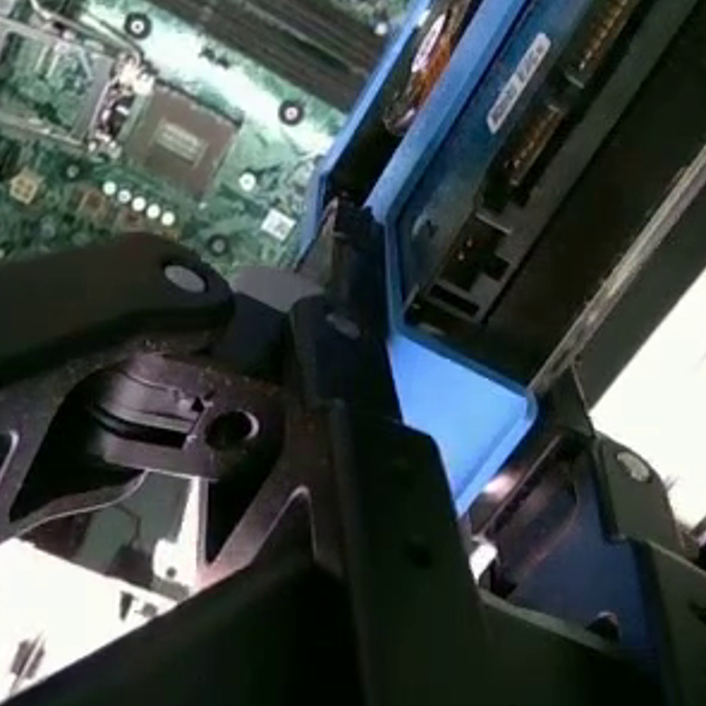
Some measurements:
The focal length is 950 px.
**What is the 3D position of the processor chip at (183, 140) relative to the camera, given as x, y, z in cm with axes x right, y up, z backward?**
[-9.4, 10.7, -43.2]

